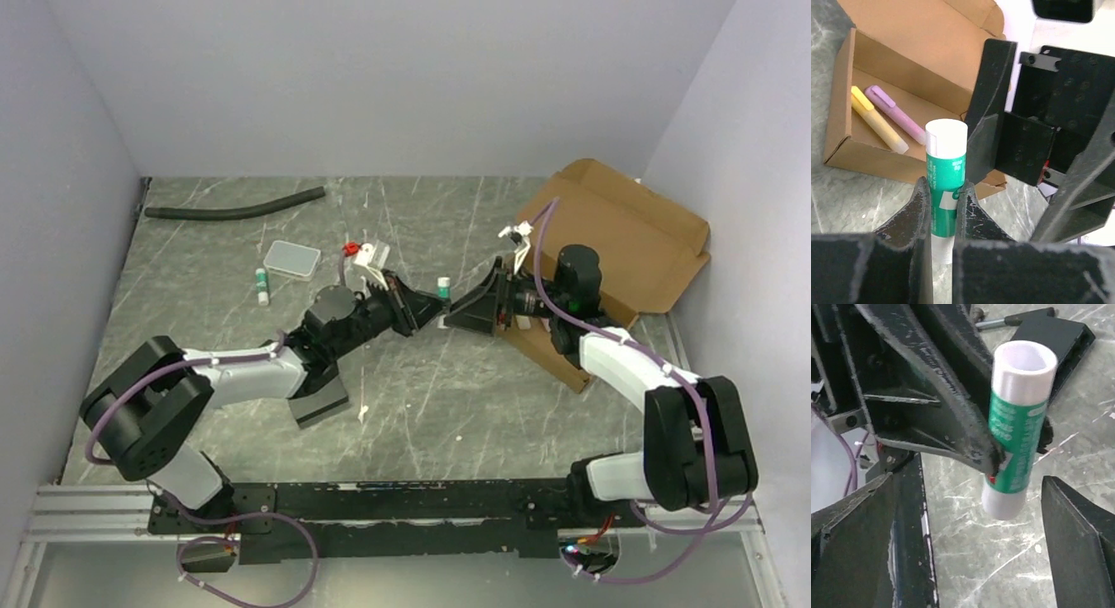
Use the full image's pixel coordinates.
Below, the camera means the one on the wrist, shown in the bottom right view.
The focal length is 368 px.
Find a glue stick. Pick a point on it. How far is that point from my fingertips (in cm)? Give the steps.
Where the fingertips would meet: pixel (968, 483), depth ≈ 14.9 cm
Glue stick: pixel (1016, 439), depth ≈ 12.6 cm
Forward = object depth - fingertip depth = 12.6 - 14.9 = -2.3 cm
Right of the fingertips ≈ 1.7 cm
Down from the fingertips ≈ -1.8 cm
Distance = √(forward² + right² + down²) = √((-2.3)² + 1.7² + (-1.8)²) = 3.4 cm
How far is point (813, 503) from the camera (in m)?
0.718
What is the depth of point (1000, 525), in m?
0.379
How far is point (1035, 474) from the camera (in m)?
0.376
